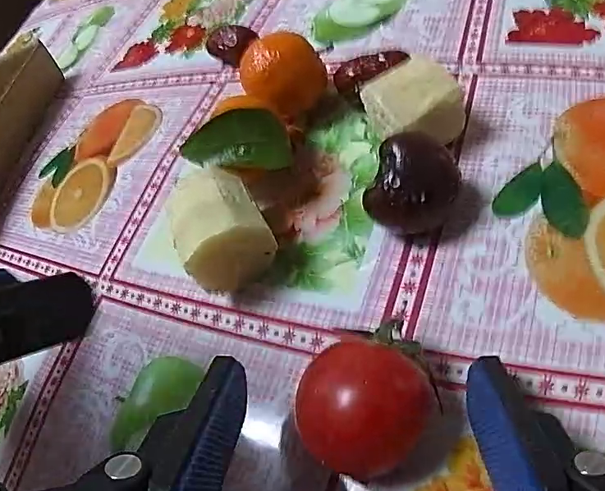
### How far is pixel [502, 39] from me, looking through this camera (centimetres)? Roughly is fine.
19 cm

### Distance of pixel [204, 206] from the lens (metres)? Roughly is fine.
0.16 m

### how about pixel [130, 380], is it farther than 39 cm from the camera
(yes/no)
No

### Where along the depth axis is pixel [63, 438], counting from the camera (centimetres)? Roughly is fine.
16 cm

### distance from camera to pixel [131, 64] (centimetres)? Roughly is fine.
30 cm

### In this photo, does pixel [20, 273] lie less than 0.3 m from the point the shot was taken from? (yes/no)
Yes

